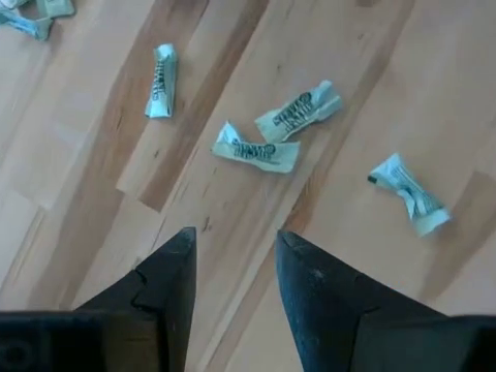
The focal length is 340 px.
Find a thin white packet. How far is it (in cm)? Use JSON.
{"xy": [273, 156], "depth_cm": 24.6}
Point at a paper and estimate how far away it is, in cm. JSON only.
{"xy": [390, 176], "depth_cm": 23.1}
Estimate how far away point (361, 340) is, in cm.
6.0
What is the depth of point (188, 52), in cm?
26.9
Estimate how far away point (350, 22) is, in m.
0.24
